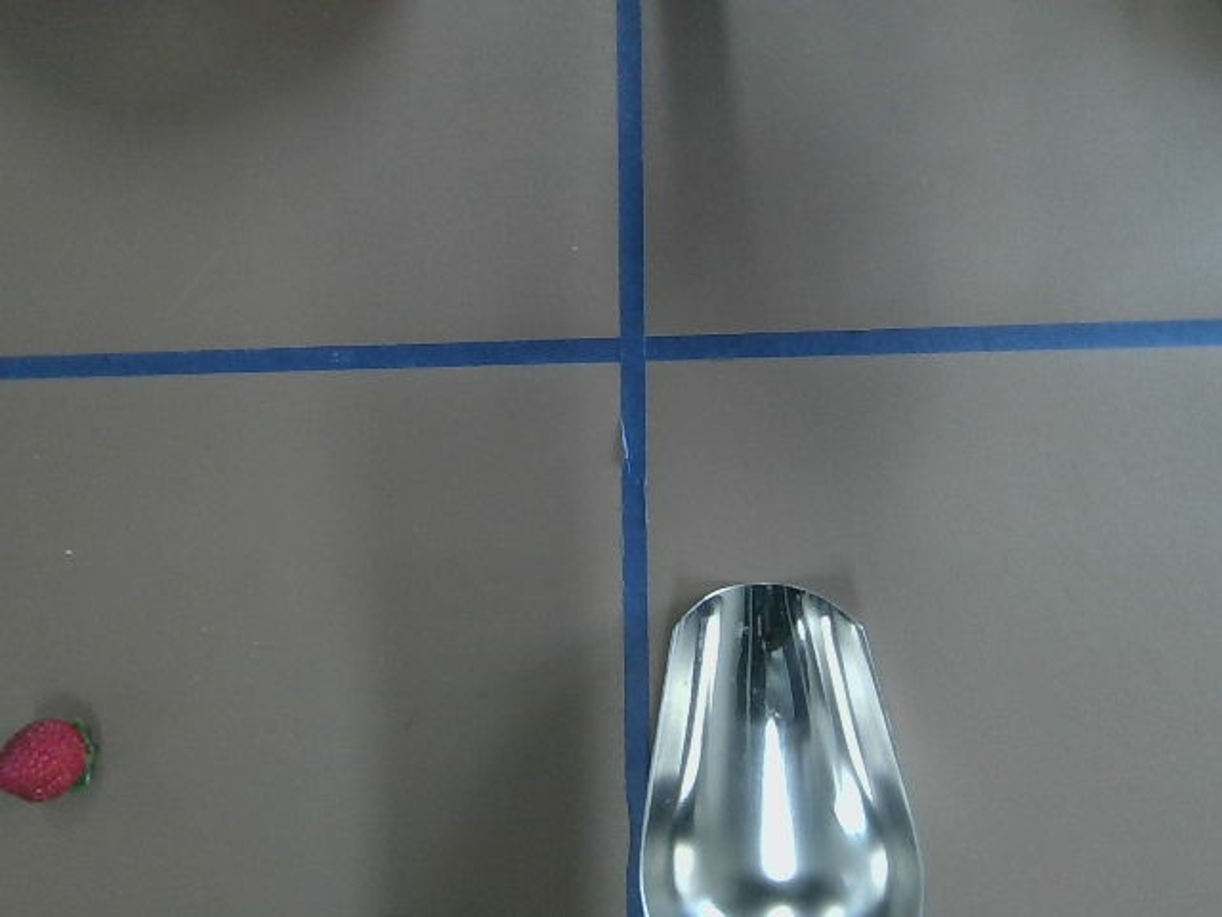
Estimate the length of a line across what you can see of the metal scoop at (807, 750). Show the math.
Physical size ≈ 8.8 cm
Edge pixels: (652, 750), (894, 750)
Size in the image = 894 - 652 = 242 px
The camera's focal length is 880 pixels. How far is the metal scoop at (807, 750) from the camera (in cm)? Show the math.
Depth = focal length × physical size / size in the image = 880 × 8.8 / 242 = 32.0 cm
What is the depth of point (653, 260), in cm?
35.1
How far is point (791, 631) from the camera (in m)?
0.330
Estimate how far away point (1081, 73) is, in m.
0.337
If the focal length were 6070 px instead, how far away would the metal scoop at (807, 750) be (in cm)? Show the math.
Depth = focal length × physical size / size in the image = 6070 × 8.8 / 242 = 220.7 cm
